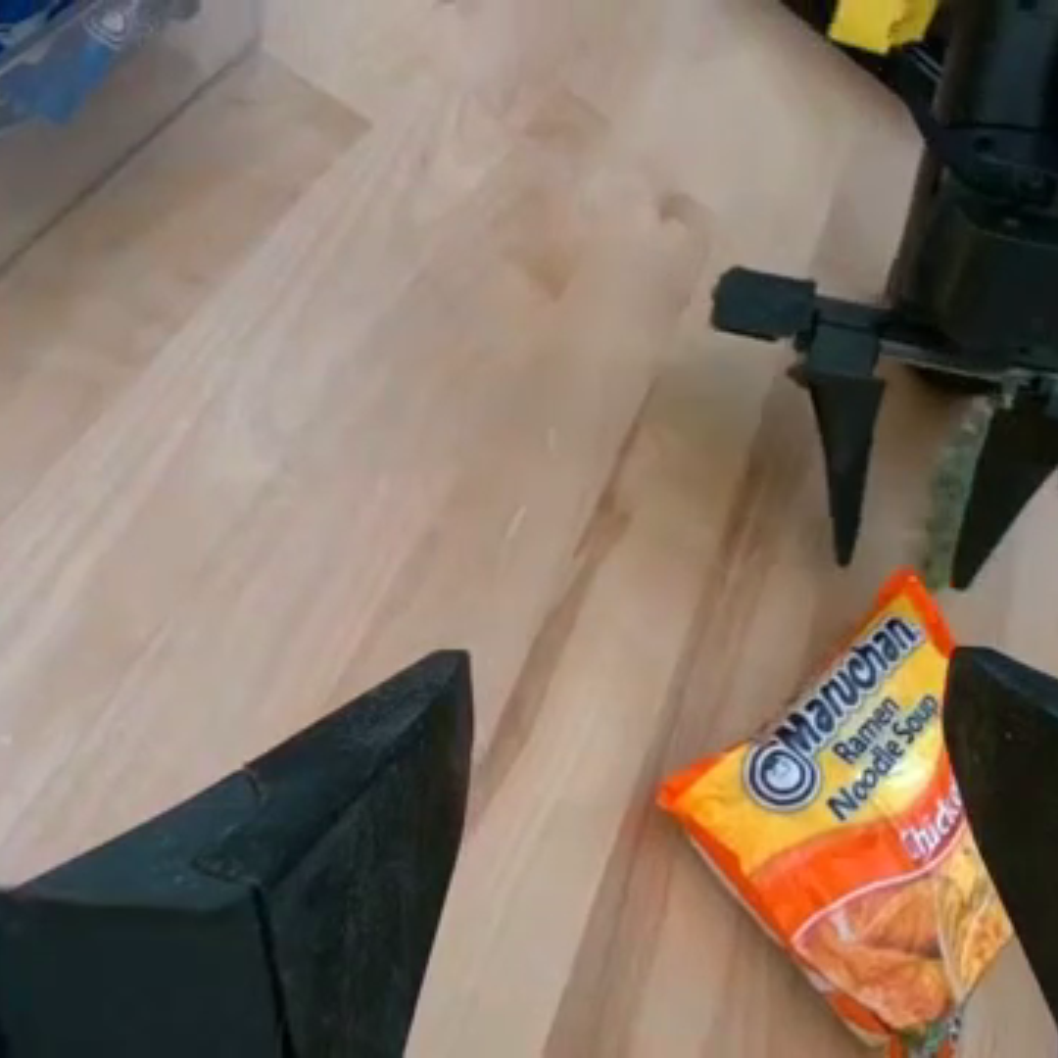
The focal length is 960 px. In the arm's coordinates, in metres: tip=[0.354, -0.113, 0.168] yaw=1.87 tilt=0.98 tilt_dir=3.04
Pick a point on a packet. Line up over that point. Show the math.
Packet: pixel (818, 812)
Where the gripper would land: (330, 912)
Error right in the picture ≈ 0.128 m
Error up in the picture ≈ 0.033 m
Picture right, in the arm's axes = (cos(yaw), sin(yaw)) = (cos(1.87), sin(1.87)) = (-0.295, 0.956)
Picture up, in the arm's axes = (-sin(yaw), cos(yaw)) = (-0.956, -0.295)
Move = error right × picture right + error up × picture up = 0.128 × (-0.295, 0.956) + 0.033 × (-0.956, -0.295) = (-0.069, 0.113) m
New position = tip + move = (0.354, -0.113) + (-0.069, 0.113) = (0.285, 0.000) m
Distance to move = √((-0.069)² + 0.113²) = 0.132 m
Lined up before the move (within 0.02 m)? 0.132 ≥ 0.02, so no
